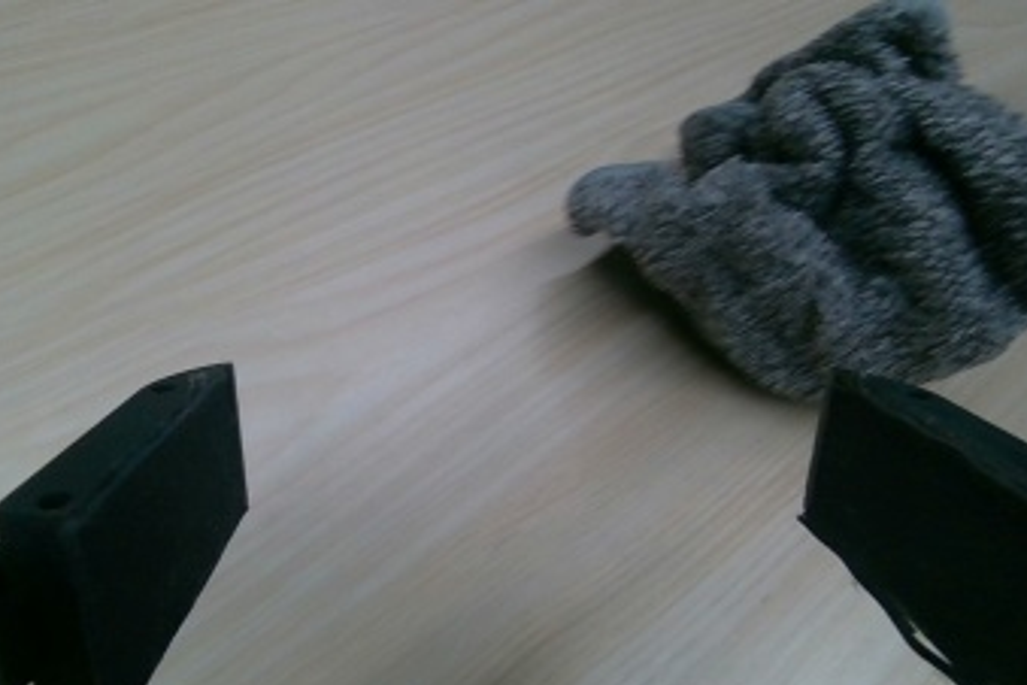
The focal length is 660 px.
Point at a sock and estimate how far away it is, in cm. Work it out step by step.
Position in the image: (858, 228)
Opposite edges: (740, 97), (988, 359)
Size in pixels = √((988 - 740)² + (359 - 97)²) = 361 px
Real size ≈ 9.1 cm
Distance = focal length × real size / size in pixels = 660 × 9.1 / 361 = 16.6 cm
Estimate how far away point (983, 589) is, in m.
0.068
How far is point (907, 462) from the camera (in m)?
0.077
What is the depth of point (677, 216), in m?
0.169
